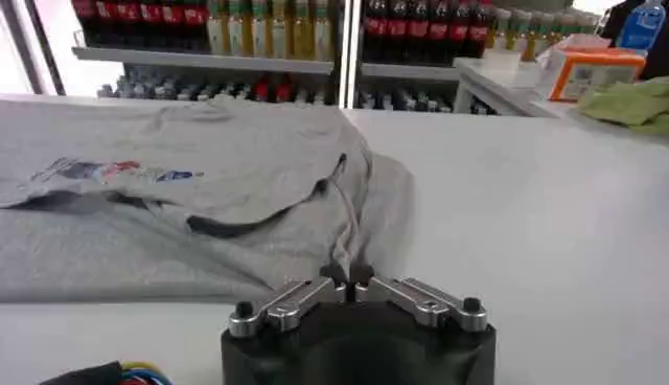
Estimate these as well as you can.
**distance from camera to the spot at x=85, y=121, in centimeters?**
Close to 41.8 cm.

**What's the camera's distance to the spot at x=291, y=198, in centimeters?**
That's 28.6 cm.

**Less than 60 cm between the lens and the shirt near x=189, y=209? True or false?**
true

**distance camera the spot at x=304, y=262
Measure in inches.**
Estimated at 8.9 in.

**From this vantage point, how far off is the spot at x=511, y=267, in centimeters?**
Somewhere near 24.8 cm.

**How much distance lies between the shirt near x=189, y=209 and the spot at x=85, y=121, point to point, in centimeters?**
Straight line: 27.4 cm.

